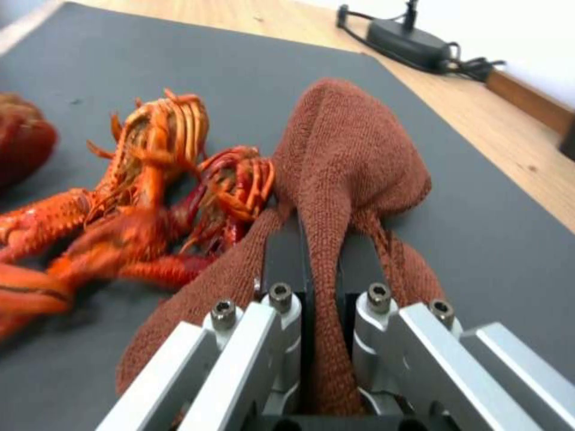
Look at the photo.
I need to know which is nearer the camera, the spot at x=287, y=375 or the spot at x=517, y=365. The spot at x=517, y=365, it seems.
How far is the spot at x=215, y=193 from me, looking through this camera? Looks like 137 millimeters.
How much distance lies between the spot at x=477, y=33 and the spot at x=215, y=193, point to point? It's about 630 millimeters.
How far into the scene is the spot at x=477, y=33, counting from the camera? 554 millimeters from the camera.
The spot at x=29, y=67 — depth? Estimated at 218 millimeters.
